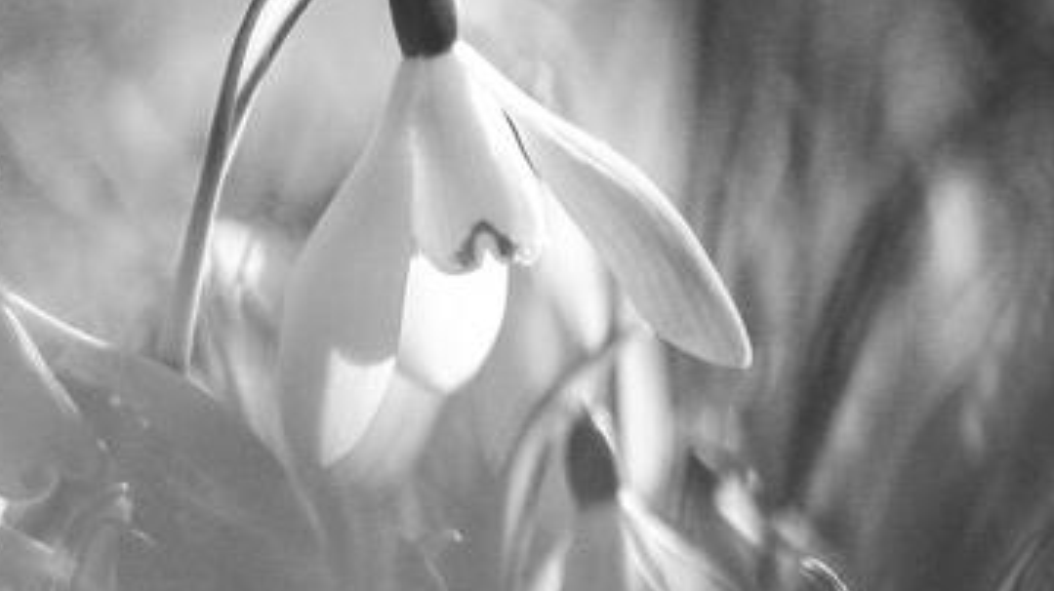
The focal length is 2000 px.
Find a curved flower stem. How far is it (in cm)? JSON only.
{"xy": [259, 65], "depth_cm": 10.2}
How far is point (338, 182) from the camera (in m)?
0.102
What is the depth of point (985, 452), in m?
0.102
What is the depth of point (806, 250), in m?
0.102
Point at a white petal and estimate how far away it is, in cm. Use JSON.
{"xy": [349, 299], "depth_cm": 10.1}
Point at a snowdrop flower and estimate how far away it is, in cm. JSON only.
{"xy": [461, 247], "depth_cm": 10.0}
